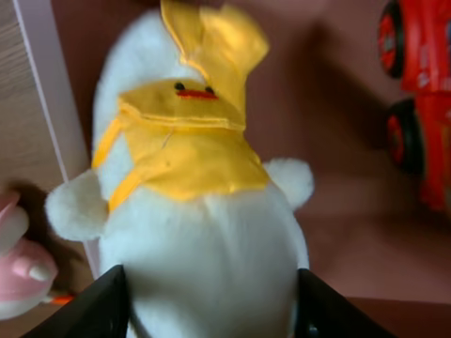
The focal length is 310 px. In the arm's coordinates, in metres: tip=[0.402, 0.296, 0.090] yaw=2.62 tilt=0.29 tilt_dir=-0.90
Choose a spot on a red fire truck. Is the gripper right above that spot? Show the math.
Red fire truck: at (447, 38)
Going straight down, the gripper lands at: (215, 279)
Offset right in the picture ≈ 0.063 m
Offset up in the picture ≈ 0.072 m
Picture right, in the arm's axes = (cos(yaw), sin(yaw)) = (cos(2.62), sin(2.62)) = (-0.867, 0.498)
Picture up, in the arm's axes = (-sin(yaw), cos(yaw)) = (-0.498, -0.867)
Move = offset right · picture right + offset up · picture up = 0.063 · (-0.867, 0.498) + 0.072 · (-0.498, -0.867) = (-0.090, -0.031) m
Goal = tip + move = (0.402, 0.296) + (-0.090, -0.031) = (0.312, 0.265) m
Length of the move = √((-0.090)² + (-0.031)²) = 0.095 m
Lined up (within 0.02 m)? 0.095 ≥ 0.02, so no
